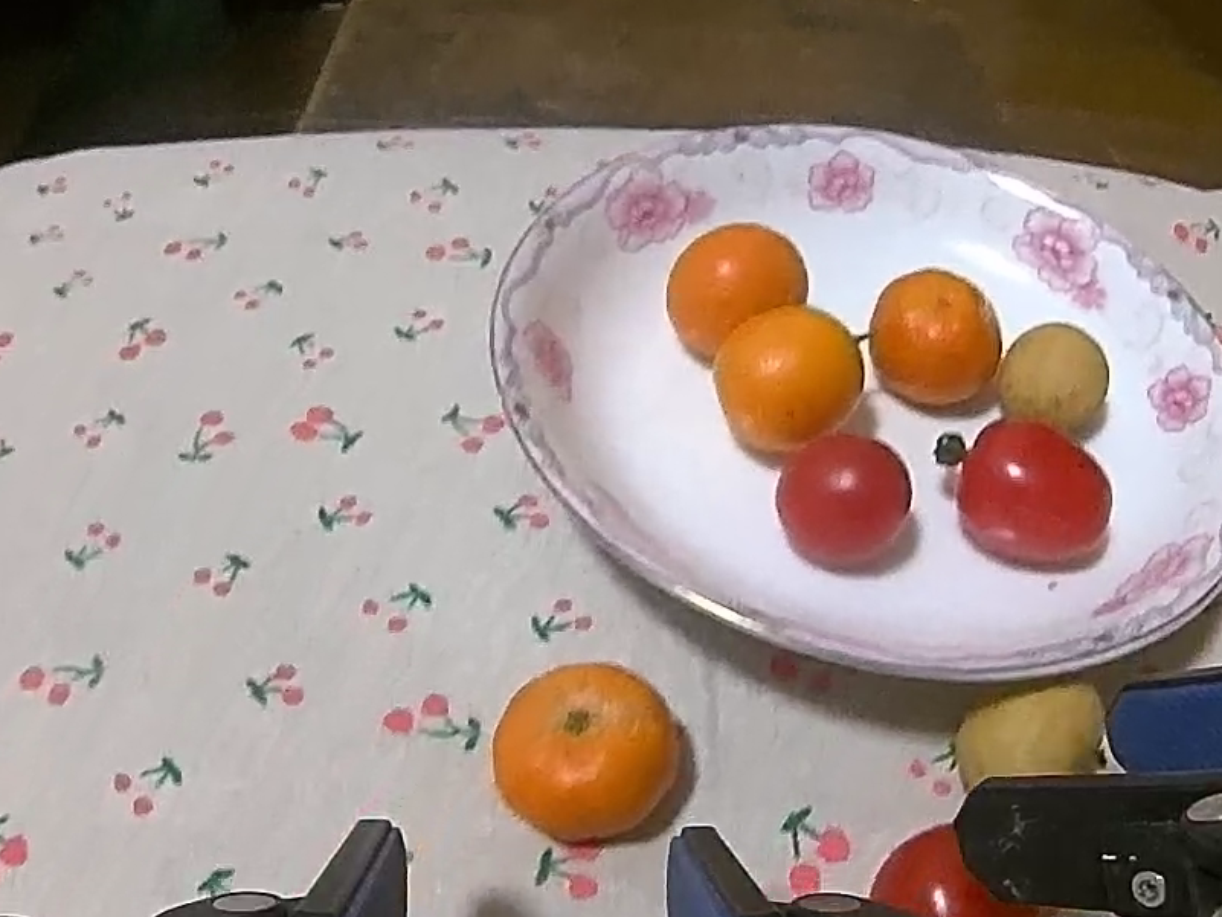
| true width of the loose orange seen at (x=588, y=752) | 3.6 centimetres. |
